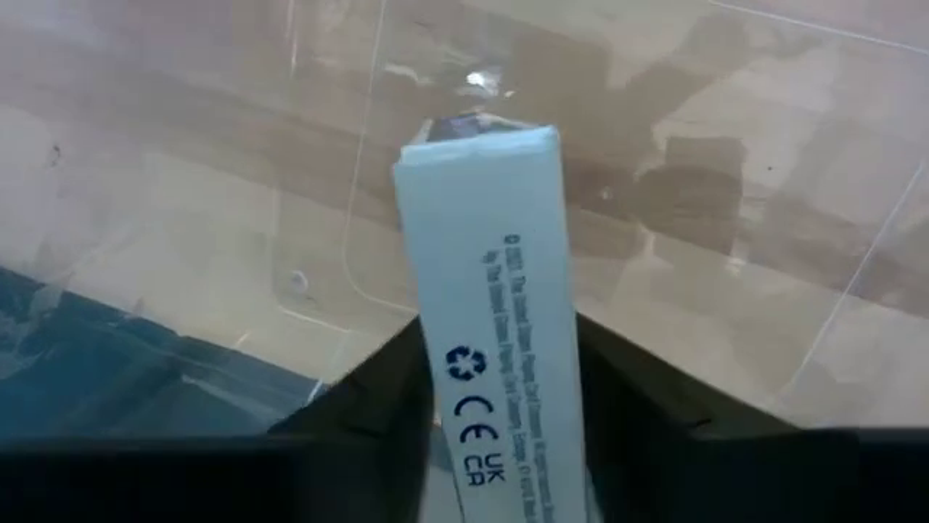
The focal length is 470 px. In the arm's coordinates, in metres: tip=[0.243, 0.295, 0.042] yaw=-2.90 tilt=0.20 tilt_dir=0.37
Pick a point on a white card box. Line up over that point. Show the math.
White card box: pixel (486, 276)
Going straight down, the gripper lands at: (508, 339)
Offset right in the picture ≈ -0.001 m
Offset up in the picture ≈ 0.028 m
Picture right, in the arm's axes = (cos(yaw), sin(yaw)) = (cos(-2.90), sin(-2.90)) = (-0.971, -0.239)
Picture up, in the arm's axes = (-sin(yaw), cos(yaw)) = (0.239, -0.971)
Move = offset right * picture right + offset up * picture up = -0.001 * (-0.971, -0.239) + 0.028 * (0.239, -0.971) = (0.008, -0.027) m
Goal = tip + move = (0.243, 0.295) + (0.008, -0.027) = (0.251, 0.268) m
Distance to move = sqrt(0.008^2 + (-0.027)^2) = 0.028 m
Already lined up (within 0.02 m)? 0.028 >= 0.02, so no
